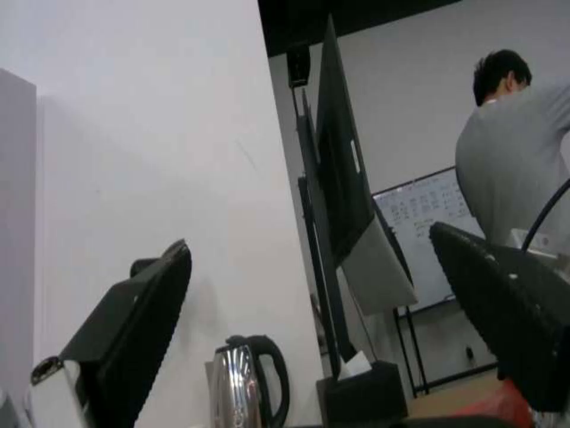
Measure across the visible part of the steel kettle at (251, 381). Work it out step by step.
Actual size ≈ 20.1 cm
Edge pixels: (211, 381), (288, 381)
Size in the image = 288 - 211 = 77 px
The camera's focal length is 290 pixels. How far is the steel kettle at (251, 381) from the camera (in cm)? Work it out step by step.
Depth = focal length * actual size / size in the image = 290 * 20.1 / 77 = 75.7 cm
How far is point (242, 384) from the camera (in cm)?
71.0
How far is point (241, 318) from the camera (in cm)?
86.9
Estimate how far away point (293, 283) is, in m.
0.878
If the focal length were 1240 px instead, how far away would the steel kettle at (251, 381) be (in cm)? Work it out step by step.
Depth = focal length * actual size / size in the image = 1240 * 20.1 / 77 = 323.7 cm
